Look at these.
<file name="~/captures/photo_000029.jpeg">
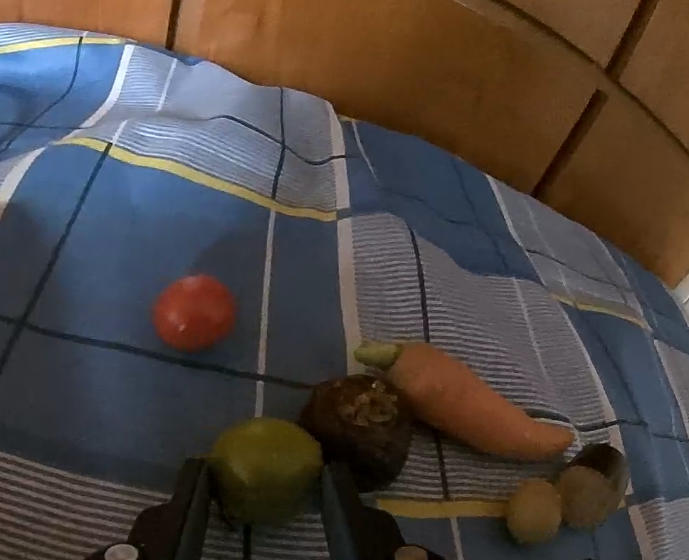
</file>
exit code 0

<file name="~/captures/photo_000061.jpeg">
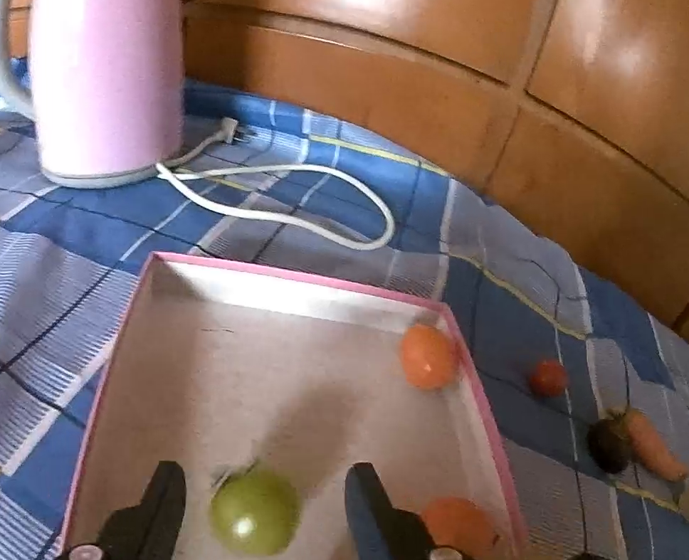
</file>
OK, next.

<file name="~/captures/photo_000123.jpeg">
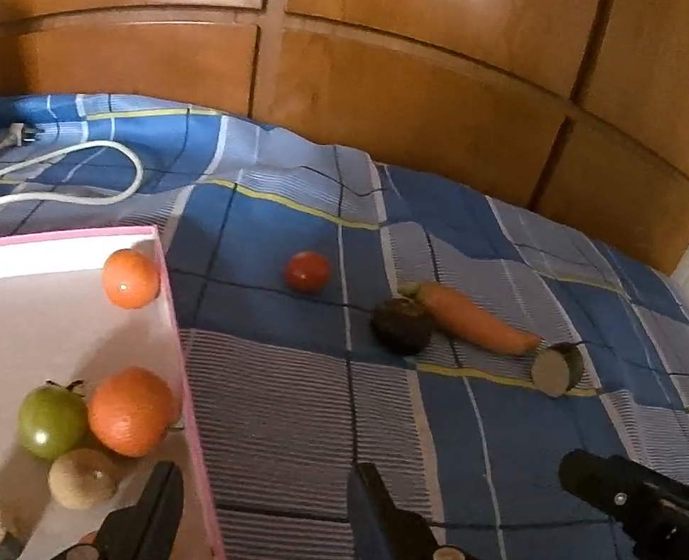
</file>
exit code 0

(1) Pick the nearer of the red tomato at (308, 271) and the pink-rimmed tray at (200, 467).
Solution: the pink-rimmed tray
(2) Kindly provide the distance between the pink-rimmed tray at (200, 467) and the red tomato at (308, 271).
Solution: approximately 16.7 cm
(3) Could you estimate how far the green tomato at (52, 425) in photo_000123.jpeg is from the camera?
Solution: approximately 13.7 cm
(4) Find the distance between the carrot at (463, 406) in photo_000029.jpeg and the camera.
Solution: approximately 16.2 cm
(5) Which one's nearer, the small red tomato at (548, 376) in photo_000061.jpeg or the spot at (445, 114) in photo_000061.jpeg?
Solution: the small red tomato at (548, 376) in photo_000061.jpeg
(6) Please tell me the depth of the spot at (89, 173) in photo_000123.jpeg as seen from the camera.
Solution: approximately 35.9 cm
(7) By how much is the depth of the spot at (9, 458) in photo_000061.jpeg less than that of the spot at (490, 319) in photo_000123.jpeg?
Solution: 16.2 cm
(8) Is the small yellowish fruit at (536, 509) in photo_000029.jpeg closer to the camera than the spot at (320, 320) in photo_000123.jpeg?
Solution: yep
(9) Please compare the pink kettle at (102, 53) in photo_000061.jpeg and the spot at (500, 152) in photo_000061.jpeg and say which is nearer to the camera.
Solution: the pink kettle at (102, 53) in photo_000061.jpeg
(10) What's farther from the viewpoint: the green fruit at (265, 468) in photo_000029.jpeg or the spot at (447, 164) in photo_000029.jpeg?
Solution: the spot at (447, 164) in photo_000029.jpeg
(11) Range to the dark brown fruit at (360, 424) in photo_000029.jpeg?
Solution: approximately 13.7 cm
